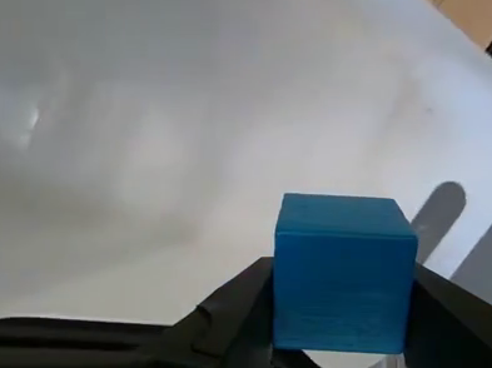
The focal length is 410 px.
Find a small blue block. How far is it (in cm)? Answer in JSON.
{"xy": [346, 239], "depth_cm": 8.7}
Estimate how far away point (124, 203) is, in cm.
17.9
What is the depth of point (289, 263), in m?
0.089
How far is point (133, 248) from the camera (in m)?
0.193
